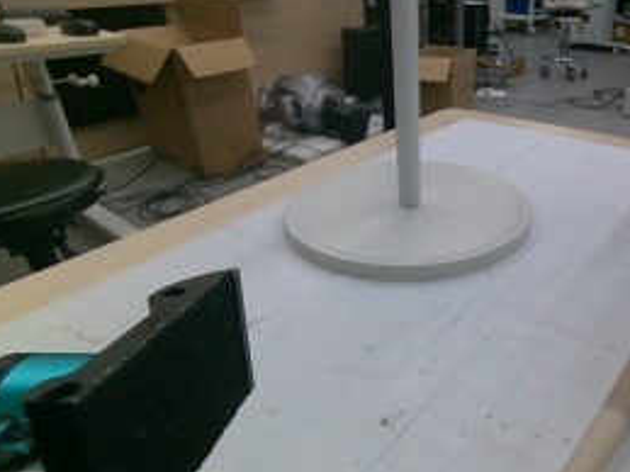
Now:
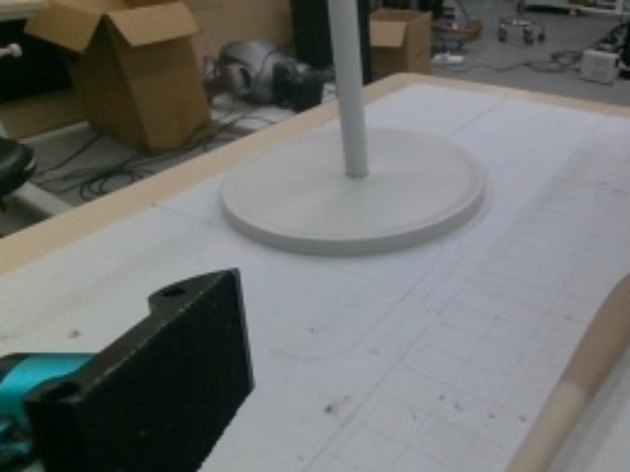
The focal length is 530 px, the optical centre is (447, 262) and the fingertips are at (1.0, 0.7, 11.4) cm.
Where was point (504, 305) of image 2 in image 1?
[549, 333]
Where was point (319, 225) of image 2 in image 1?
[374, 250]
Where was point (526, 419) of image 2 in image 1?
[570, 442]
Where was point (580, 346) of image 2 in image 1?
[622, 375]
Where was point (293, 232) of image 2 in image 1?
[350, 256]
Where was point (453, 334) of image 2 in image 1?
[500, 358]
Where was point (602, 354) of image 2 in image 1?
out of view
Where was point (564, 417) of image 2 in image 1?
[607, 441]
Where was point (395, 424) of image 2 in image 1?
[445, 439]
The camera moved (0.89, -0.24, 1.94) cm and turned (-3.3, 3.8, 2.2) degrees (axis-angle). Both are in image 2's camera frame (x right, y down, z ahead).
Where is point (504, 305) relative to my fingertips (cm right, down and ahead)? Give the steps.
In image 1: (549, 333)
Lens distortion: small, but the point shifts too little to triangulate reliably
Depth: about 31.0 cm
Right of the camera = (x - centre x) * depth / focal length = (504 - 447) * 31.0 / 530 = 3.3 cm
Down from the camera = (y - centre y) * depth / focal length = (305 - 262) * 31.0 / 530 = 2.5 cm
Offset = (right, down, depth) - fingertips = (3.3, 2.5, 31.0) - (1.0, 0.7, 11.4) = (2.3, 1.8, 19.6) cm
If I closed now, would that point be between the fingertips? no
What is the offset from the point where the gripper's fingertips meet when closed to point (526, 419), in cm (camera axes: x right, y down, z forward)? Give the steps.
In image 1: (570, 442)
Lens distortion: small
Without the rotation = (570, 442) rotated by (3.3, -3.8, -2.2) degrees = (538, 402)
Shift in y = 402 - 419 = -17 px
Pixels from centre = 402 - 262 = 140 px
Depth = (focal length * move down - pixels from centre * move ahead) / shift = (530 * (-0.24) - 140 * 1.94) / (-17) = (-127.2 - 271.6) / (-17) = -398.8 / (-17) = 23.5 cm
Right of the camera = (x - centre x) * depth / focal length = (526 - 447) * 23.5 / 530 = 3.5 cm
Down from the camera = (y - centre y) * depth / focal length = (419 - 262) * 23.5 / 530 = 7.0 cm
Offset = (right, down, depth) - fingertips = (3.5, 7.0, 23.5) - (1.0, 0.7, 11.4) = (2.5, 6.3, 12.1) cm
If I closed now, would that point be between the fingertips? no
